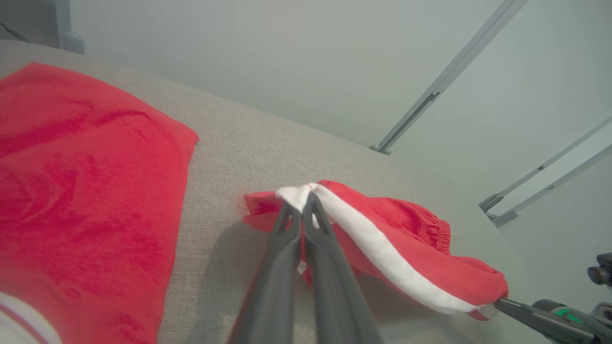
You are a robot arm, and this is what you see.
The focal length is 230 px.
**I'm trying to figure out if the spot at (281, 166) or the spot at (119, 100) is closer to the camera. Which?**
the spot at (119, 100)

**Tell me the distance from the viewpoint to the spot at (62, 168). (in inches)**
about 6.0 inches

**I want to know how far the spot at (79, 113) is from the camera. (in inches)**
about 7.0 inches

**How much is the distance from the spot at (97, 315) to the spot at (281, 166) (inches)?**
about 9.1 inches

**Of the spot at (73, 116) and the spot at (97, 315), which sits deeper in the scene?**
the spot at (73, 116)

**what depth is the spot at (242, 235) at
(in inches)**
about 8.7 inches

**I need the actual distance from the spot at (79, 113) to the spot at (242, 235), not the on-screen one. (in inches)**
about 6.6 inches

